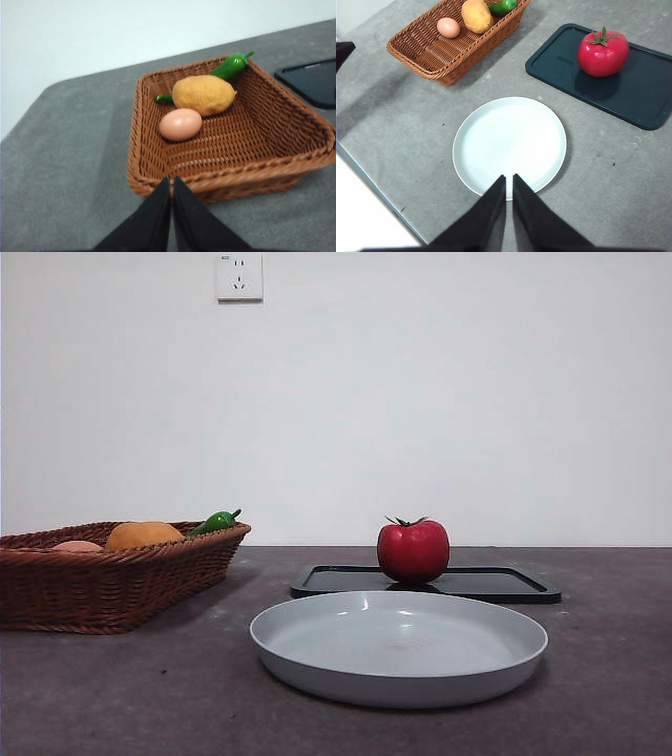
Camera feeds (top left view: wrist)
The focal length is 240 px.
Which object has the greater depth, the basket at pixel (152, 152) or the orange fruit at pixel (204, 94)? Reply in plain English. Comparing how far the basket at pixel (152, 152) and the orange fruit at pixel (204, 94) are from the camera, the farther is the orange fruit.
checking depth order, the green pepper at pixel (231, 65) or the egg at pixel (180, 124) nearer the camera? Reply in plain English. For the green pepper at pixel (231, 65) versus the egg at pixel (180, 124), closer to the camera is the egg.
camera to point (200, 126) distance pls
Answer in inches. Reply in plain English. The camera sees point (200, 126) at a depth of 12.6in.
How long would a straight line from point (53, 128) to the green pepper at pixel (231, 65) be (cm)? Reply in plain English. distance from point (53, 128) to the green pepper at pixel (231, 65) is roughly 34.4cm
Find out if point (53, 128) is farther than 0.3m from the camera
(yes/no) Yes
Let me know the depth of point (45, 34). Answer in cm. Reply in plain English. The camera is separated from point (45, 34) by 63.0cm.
